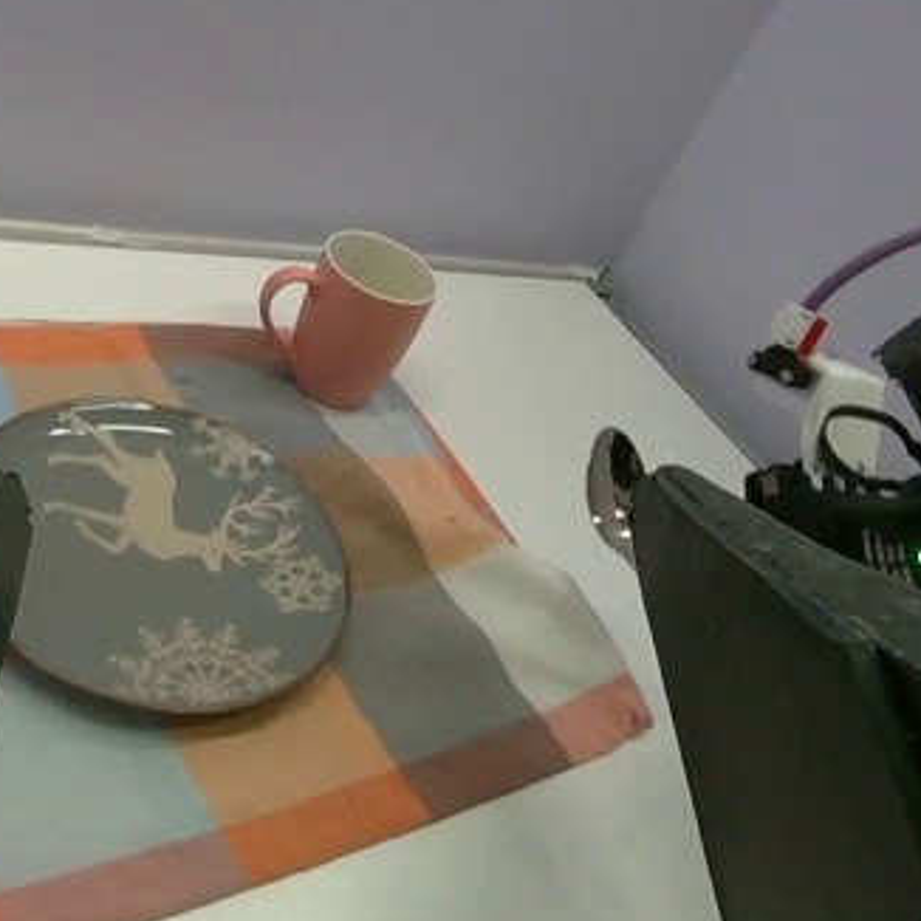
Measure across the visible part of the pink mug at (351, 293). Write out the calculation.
Actual size ≈ 11.7 cm
Edges: (294, 379), (388, 238)
Size in the image = √((388 - 294)² + (379 - 238)²) = 169 px
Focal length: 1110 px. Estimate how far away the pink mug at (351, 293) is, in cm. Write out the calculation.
Depth = focal length · actual size / size in the image = 1110 · 11.7 / 169 = 76.8 cm
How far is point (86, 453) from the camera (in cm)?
61.7
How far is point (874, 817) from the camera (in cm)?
8.0
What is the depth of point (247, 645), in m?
0.558
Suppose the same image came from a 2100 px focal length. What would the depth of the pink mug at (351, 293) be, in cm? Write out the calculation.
Depth = focal length · actual size / size in the image = 2100 · 11.7 / 169 = 145.4 cm
